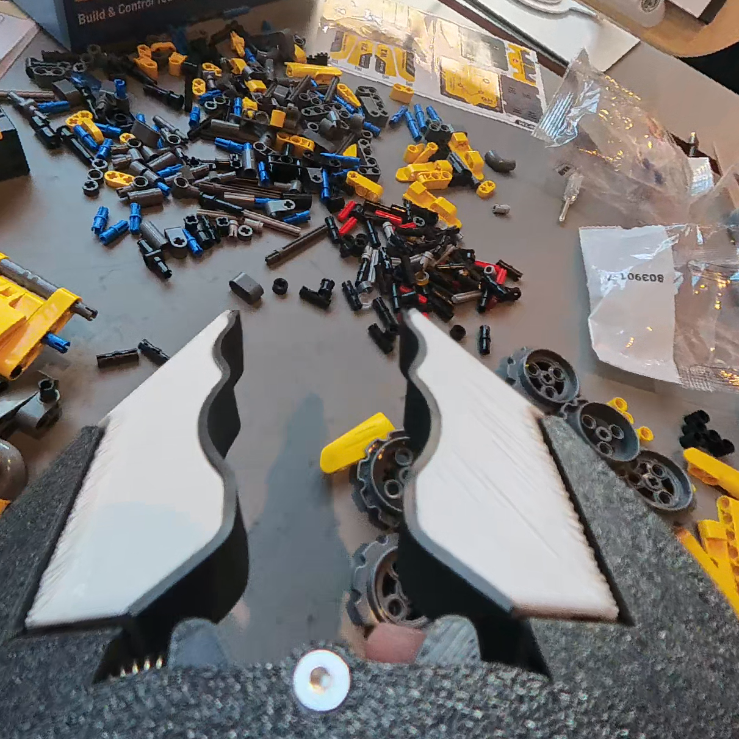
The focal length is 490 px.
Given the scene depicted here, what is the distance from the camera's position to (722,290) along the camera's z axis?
30.2 cm

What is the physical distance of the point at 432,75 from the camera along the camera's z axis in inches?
15.03

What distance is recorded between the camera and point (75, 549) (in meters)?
0.066

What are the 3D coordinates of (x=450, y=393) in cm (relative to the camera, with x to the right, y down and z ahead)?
(1.6, 0.5, 10.3)

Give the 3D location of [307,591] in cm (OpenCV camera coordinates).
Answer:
(-2.4, 8.2, 18.0)

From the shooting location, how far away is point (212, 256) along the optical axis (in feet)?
0.780

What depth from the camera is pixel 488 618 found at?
6.6 cm

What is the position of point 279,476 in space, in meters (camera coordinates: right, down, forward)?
(-0.038, 0.044, 0.197)

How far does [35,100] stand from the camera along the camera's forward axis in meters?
0.247

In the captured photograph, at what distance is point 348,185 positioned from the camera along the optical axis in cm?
28.6

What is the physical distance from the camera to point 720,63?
60.71 inches

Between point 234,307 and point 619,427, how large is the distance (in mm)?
188

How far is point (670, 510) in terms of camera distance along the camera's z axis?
22.6 cm
